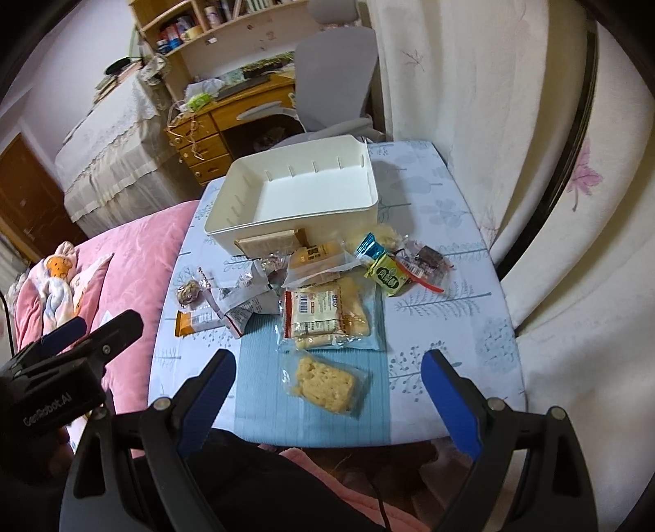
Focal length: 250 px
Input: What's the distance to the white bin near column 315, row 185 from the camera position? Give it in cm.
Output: The z-distance from the camera to the white bin near column 315, row 185 is 52.8 cm.
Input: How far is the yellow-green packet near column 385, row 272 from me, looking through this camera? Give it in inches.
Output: Seen from the camera, the yellow-green packet near column 385, row 272 lies at a depth of 13.6 in.
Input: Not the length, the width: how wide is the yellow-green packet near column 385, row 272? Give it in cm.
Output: In reality, the yellow-green packet near column 385, row 272 is 3.7 cm wide.
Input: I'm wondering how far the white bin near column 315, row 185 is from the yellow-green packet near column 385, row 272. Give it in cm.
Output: From the yellow-green packet near column 385, row 272 to the white bin near column 315, row 185 it is 29.3 cm.
